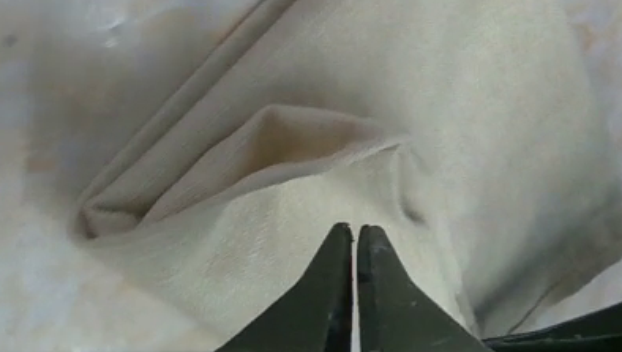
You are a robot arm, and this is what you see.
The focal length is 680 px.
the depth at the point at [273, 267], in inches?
Depth: 8 in.
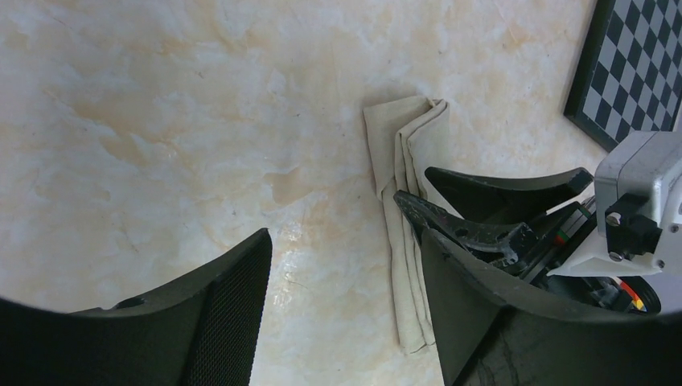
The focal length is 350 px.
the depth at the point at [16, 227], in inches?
Depth: 8 in.
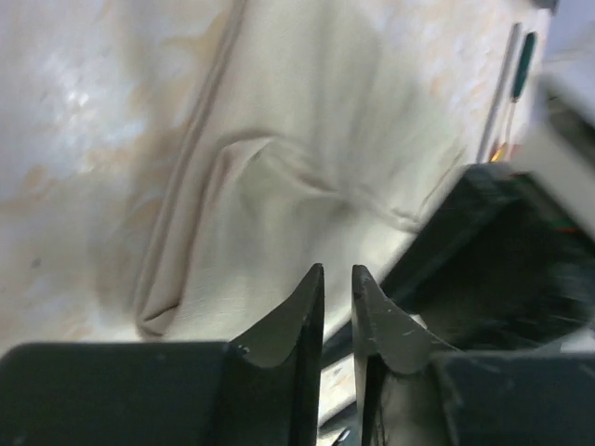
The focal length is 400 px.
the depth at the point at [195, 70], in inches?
Depth: 6 in.
